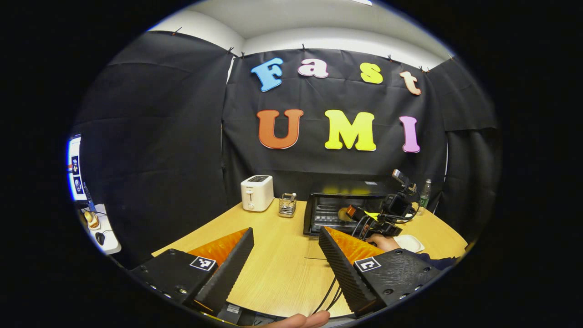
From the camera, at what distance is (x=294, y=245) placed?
41.0 cm

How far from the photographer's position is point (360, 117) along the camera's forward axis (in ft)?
2.625

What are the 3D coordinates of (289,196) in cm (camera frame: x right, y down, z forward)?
(0.1, 15.0, 66.3)

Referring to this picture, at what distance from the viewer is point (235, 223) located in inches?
20.43

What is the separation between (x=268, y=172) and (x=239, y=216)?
0.398m

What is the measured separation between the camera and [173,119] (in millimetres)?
555

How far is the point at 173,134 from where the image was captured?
578 mm

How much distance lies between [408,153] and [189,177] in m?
1.387

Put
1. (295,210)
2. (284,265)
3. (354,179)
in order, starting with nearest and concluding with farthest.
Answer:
1. (284,265)
2. (295,210)
3. (354,179)

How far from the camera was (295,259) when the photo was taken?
13.28 inches

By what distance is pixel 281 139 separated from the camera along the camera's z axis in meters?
0.889

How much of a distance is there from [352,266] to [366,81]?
46.03 inches

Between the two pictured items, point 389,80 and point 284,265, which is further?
point 389,80

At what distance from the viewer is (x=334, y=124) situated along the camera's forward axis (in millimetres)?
831

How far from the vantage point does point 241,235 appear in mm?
122

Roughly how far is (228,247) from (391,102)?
46.01 inches

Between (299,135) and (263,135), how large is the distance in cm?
23.0

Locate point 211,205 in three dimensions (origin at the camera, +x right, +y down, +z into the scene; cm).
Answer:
(-53.3, 29.5, 86.0)

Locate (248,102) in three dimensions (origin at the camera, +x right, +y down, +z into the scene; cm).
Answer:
(-28.5, -50.8, 88.6)

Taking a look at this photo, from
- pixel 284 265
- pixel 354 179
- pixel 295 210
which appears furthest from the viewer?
pixel 354 179

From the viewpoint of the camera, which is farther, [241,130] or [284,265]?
[241,130]

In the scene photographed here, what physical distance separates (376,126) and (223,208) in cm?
125.1

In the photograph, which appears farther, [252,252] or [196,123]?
[196,123]
